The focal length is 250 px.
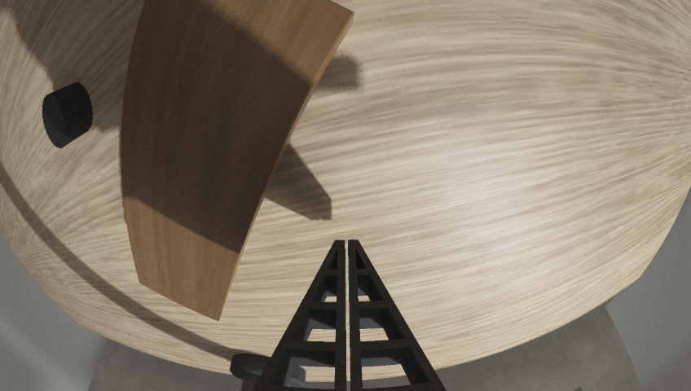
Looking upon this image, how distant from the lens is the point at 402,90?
0.076 metres

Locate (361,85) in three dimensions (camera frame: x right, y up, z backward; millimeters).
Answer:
(5, 35, -75)

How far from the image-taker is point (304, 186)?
0.097 m

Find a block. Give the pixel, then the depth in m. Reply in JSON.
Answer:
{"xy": [213, 130], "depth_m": 0.054}

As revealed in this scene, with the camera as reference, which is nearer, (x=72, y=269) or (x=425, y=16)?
(x=425, y=16)

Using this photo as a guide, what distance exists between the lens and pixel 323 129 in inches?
3.30

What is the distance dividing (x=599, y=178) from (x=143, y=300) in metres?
0.370

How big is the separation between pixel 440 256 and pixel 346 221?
54 mm

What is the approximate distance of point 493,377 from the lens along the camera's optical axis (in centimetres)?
29.6

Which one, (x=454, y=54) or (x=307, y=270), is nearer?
(x=454, y=54)

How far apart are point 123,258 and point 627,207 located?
0.393 meters

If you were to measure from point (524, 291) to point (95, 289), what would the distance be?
453 millimetres

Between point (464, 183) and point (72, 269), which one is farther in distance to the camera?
point (72, 269)

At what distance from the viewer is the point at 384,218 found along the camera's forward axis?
10.6 cm

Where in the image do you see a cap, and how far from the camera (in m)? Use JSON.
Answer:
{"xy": [79, 117], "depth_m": 0.065}

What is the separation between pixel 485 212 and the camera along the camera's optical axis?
0.104 m

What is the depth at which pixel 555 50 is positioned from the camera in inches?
2.38

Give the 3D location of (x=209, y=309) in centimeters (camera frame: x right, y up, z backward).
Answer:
(-6.9, -5.8, -10.4)

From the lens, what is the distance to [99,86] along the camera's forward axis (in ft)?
0.218
